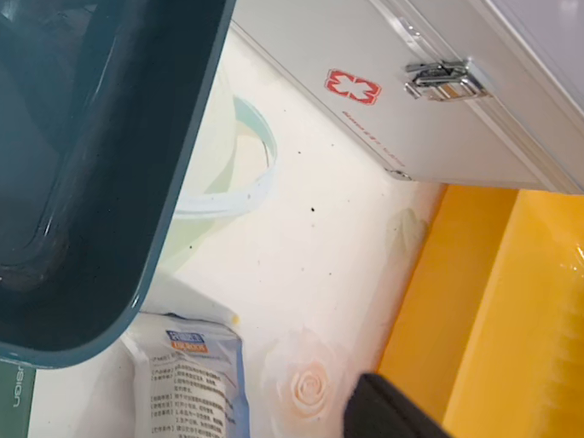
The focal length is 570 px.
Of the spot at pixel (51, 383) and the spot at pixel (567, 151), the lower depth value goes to the spot at pixel (51, 383).
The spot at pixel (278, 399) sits 463 millimetres from the camera.
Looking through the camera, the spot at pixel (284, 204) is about 456 millimetres away.
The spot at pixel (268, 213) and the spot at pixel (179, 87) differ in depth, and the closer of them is the spot at pixel (179, 87).
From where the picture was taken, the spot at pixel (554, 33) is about 356 millimetres away.
